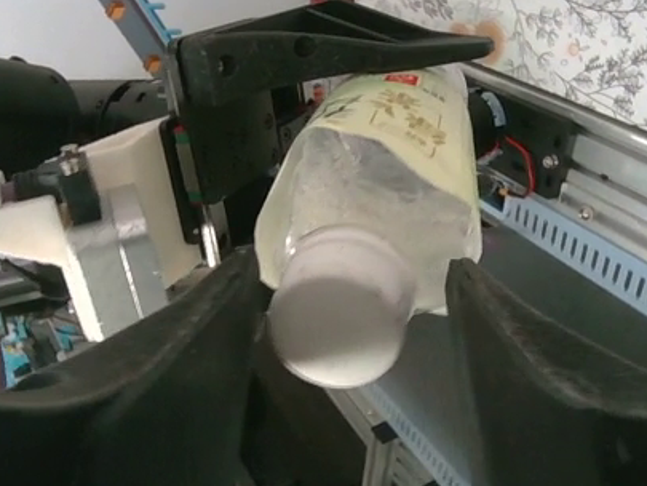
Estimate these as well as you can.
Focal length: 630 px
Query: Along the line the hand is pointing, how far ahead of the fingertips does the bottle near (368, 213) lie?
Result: The bottle near (368, 213): 0.017 metres.
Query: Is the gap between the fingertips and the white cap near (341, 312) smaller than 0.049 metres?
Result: Yes.
